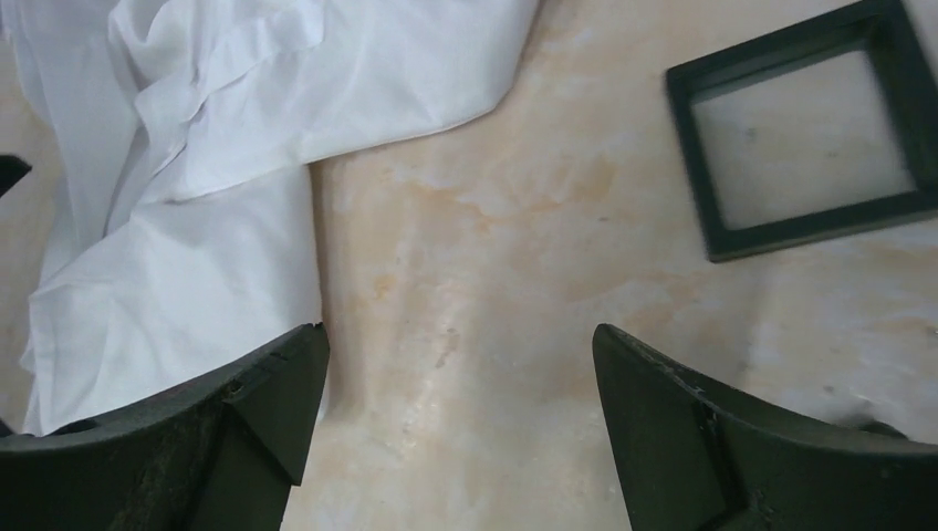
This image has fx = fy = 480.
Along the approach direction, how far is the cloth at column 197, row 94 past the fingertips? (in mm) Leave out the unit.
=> 175
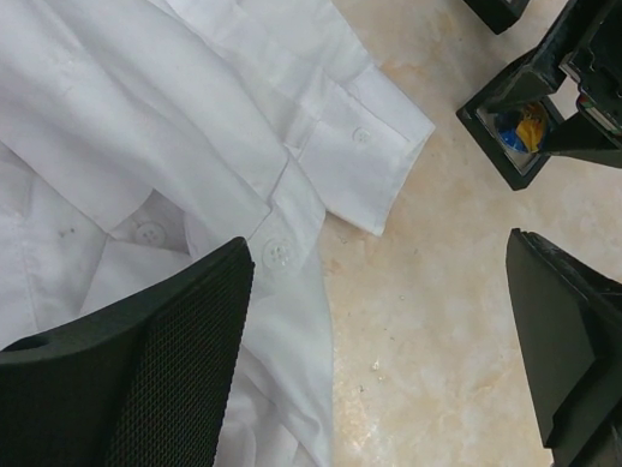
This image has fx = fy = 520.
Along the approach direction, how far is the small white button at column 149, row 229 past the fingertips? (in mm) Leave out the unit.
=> 35
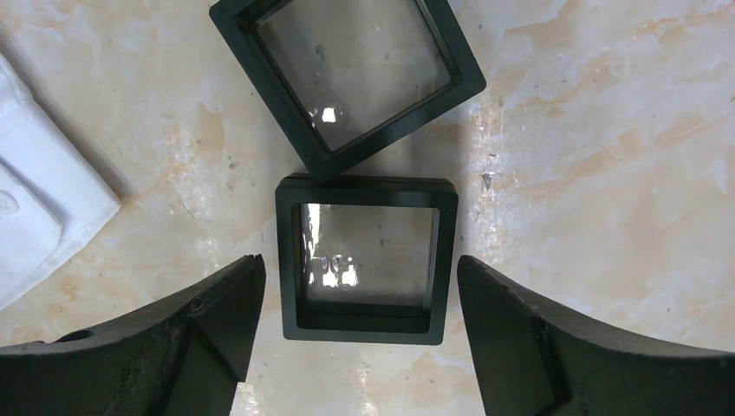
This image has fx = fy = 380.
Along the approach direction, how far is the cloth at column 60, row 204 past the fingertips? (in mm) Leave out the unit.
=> 28
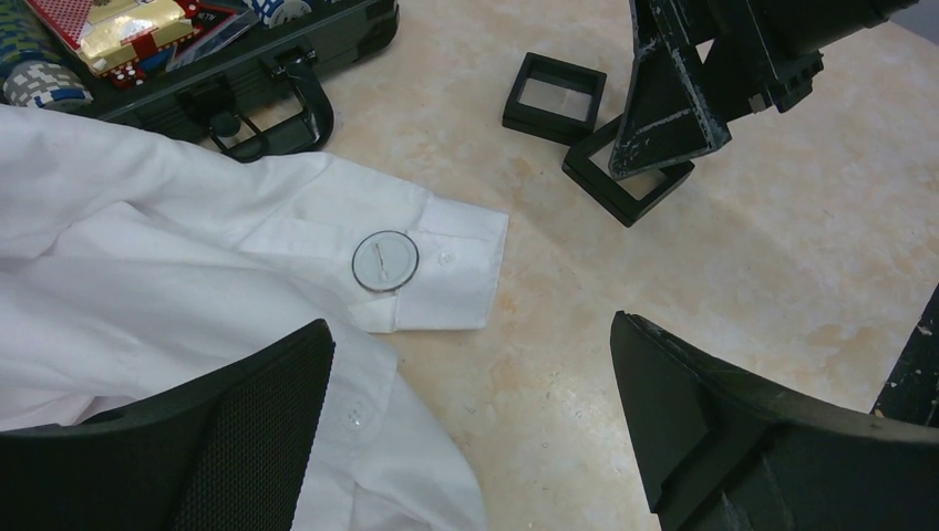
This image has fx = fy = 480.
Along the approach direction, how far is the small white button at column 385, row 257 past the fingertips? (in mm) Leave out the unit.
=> 122
